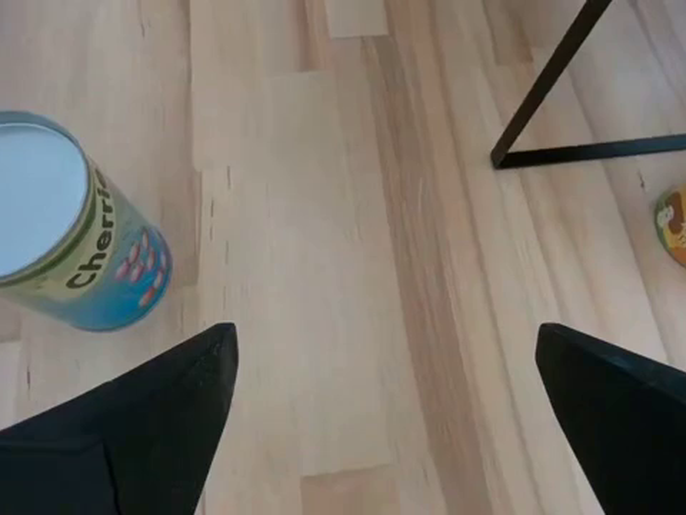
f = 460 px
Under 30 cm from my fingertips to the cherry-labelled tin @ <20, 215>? Yes.
